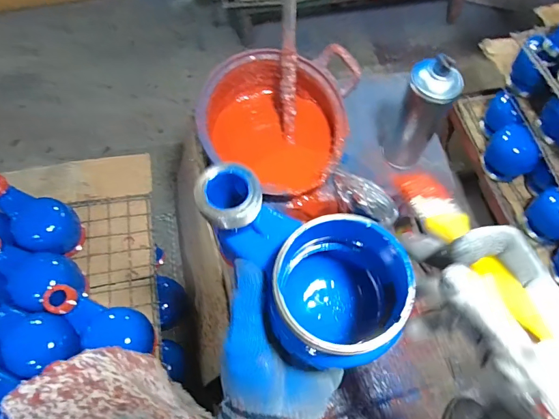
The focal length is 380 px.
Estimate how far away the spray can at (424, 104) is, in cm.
54.7
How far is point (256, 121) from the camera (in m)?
0.501
